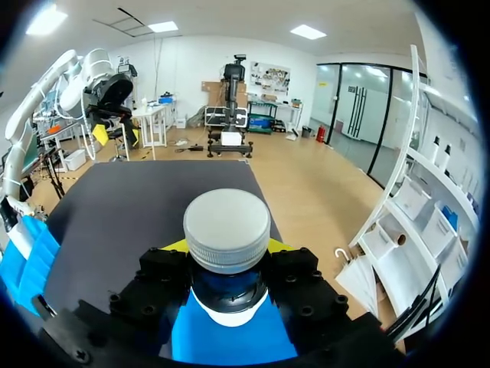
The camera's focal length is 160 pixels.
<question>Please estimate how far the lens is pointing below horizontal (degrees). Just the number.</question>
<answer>34</answer>
